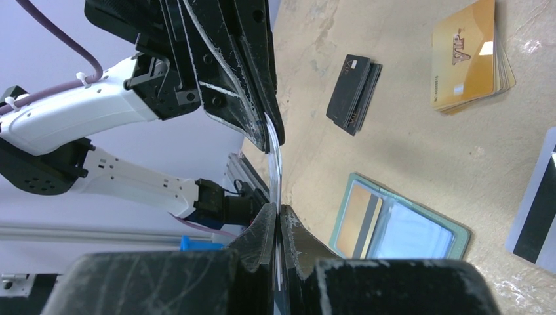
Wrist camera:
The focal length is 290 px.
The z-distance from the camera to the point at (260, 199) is 62 cm.
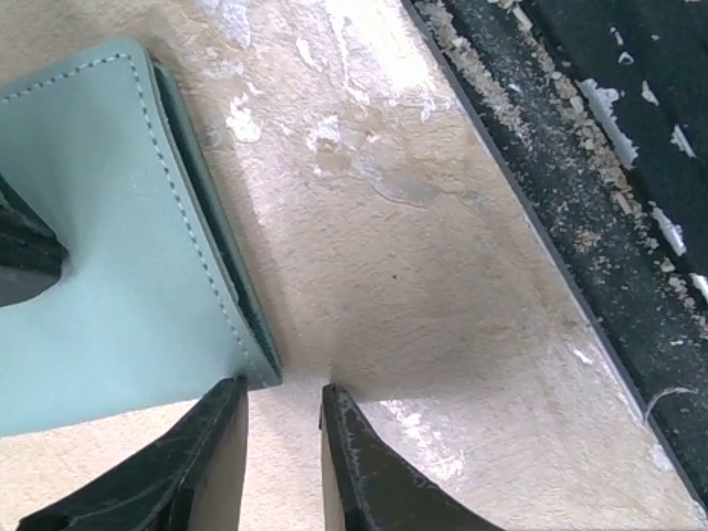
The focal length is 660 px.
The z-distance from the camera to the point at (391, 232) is 14 cm.
